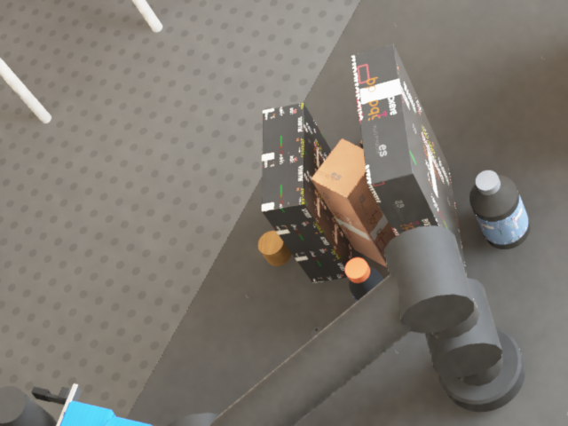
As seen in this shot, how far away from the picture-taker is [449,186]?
1861 millimetres

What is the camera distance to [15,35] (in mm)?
3681

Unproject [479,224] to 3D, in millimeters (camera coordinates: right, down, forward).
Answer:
(265, 16, 1791)

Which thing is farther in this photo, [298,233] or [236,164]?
[236,164]

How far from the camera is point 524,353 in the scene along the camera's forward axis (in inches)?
67.99

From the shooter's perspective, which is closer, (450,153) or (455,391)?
(455,391)

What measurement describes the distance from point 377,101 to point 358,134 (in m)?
0.361

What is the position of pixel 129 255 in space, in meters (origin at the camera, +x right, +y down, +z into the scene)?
(-0.372, 0.101, 3.172)

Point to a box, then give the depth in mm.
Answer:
(401,147), 1584 mm

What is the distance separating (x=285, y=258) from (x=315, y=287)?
0.066 m

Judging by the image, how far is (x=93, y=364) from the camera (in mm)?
3051

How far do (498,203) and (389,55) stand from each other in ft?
0.811

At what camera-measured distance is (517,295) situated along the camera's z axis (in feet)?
5.812

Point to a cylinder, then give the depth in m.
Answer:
(273, 248), 1.896 m

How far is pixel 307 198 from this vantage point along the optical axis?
171.9 cm

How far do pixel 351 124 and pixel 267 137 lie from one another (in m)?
0.263

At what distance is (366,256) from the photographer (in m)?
1.877

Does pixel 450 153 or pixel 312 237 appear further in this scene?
pixel 450 153

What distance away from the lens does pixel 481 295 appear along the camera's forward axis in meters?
1.607
